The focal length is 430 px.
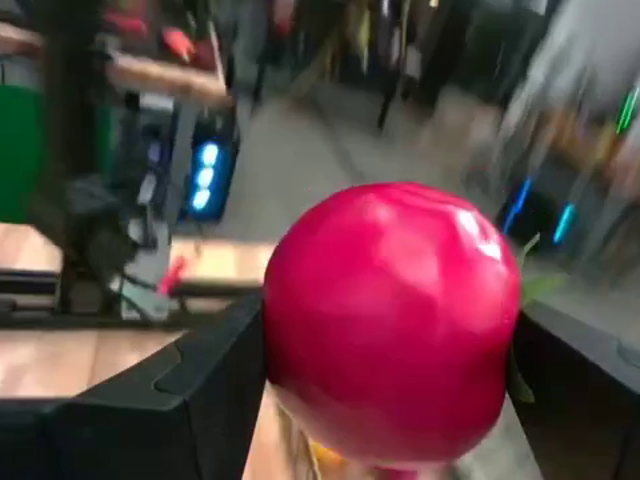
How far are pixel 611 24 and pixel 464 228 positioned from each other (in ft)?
15.607

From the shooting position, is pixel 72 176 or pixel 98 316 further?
pixel 98 316

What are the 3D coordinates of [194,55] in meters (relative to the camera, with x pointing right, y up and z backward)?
(-0.444, 0.656, -1.568)

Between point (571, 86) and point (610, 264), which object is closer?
point (610, 264)

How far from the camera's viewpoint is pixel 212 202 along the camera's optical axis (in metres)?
2.089

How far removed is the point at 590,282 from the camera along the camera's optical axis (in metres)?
3.218

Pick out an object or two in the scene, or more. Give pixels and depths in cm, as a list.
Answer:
- apple (391, 324): 8.4 cm

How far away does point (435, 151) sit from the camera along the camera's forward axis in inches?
173.42

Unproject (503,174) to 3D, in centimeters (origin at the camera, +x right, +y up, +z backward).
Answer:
(160.5, 57.8, -368.8)

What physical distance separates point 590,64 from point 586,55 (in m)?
0.099

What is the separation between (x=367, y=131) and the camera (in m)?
4.588

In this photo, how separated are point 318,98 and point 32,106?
3233mm

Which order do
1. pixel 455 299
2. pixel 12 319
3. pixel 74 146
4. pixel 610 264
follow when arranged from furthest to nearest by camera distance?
pixel 610 264
pixel 12 319
pixel 74 146
pixel 455 299

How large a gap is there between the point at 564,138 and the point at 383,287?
13.255 feet

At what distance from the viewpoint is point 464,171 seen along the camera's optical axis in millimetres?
4345

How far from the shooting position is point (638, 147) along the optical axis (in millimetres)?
3401

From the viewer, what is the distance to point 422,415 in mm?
87

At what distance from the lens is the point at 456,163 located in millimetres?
4408
